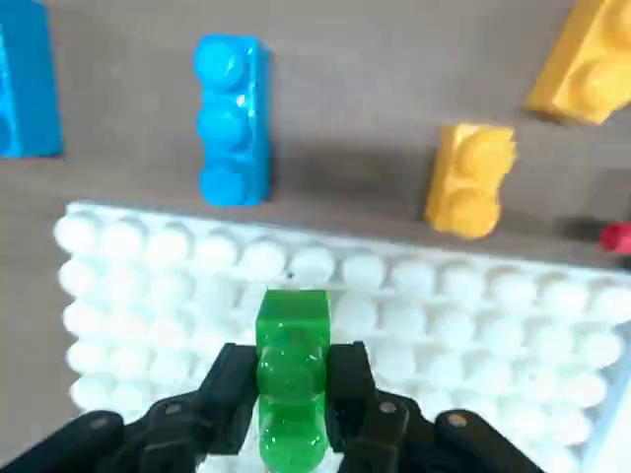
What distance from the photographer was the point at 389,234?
26.9 centimetres

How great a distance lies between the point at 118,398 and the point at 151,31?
26.1 cm

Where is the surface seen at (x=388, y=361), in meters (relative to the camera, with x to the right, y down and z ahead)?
(0.047, 0.081, 0.255)

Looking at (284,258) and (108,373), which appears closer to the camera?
(284,258)

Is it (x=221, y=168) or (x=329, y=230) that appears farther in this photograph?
(x=329, y=230)

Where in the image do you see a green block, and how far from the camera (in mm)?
[293,389], 127 mm

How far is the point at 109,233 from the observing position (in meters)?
0.245

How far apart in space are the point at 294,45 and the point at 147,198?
14.7cm

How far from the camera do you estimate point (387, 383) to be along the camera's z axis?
0.267m

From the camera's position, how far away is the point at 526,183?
0.830 ft

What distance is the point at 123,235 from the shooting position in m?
0.245

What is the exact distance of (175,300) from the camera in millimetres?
258

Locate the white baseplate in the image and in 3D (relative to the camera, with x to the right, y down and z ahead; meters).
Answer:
(473, 297), at (0.098, 0.036, 0.239)

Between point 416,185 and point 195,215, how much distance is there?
158mm

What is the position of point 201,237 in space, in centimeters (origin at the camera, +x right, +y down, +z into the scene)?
(-7.5, -0.2, 24.4)

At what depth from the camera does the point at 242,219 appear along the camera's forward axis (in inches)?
10.79

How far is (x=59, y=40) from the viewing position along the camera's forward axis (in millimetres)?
251

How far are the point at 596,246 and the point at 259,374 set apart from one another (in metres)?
0.254

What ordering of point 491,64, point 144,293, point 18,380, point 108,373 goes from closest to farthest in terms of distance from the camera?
1. point 491,64
2. point 144,293
3. point 108,373
4. point 18,380
